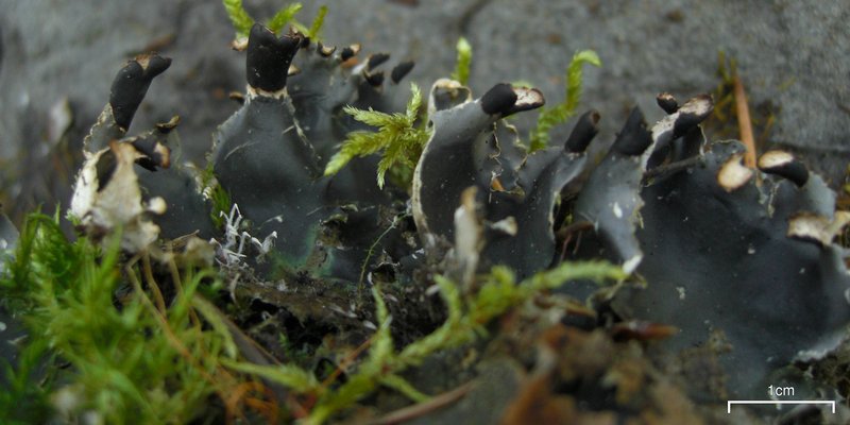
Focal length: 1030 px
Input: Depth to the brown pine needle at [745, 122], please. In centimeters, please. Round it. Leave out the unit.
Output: 11
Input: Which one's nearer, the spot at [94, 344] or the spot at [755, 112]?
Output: spot at [94, 344]
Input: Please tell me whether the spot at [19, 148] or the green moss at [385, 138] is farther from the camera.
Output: spot at [19, 148]
